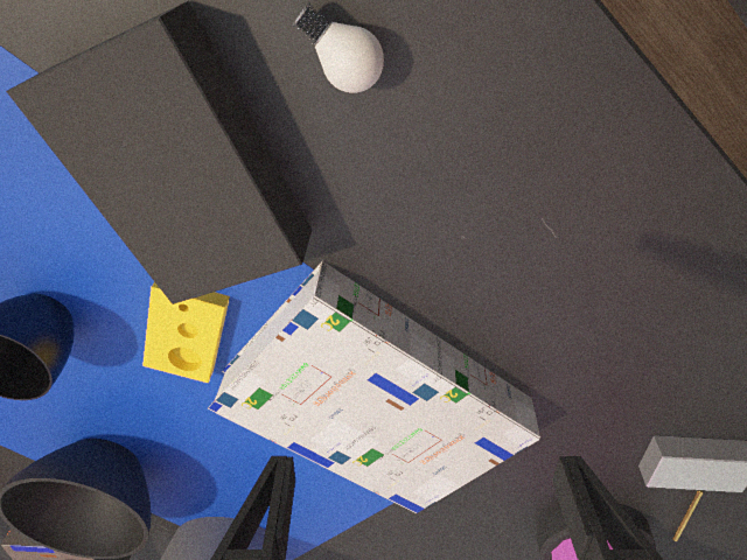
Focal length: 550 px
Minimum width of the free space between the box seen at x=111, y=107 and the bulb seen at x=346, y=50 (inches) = 1.6
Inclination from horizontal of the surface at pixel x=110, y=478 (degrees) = 71
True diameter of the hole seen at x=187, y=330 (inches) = 0.5
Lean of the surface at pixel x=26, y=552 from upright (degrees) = 89
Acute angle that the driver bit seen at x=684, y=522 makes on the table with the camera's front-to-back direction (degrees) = 7
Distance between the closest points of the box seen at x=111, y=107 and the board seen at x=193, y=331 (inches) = 0.5
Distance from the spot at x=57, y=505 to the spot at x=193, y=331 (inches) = 8.7
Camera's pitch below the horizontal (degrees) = 53
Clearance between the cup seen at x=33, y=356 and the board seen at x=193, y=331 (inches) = 1.6
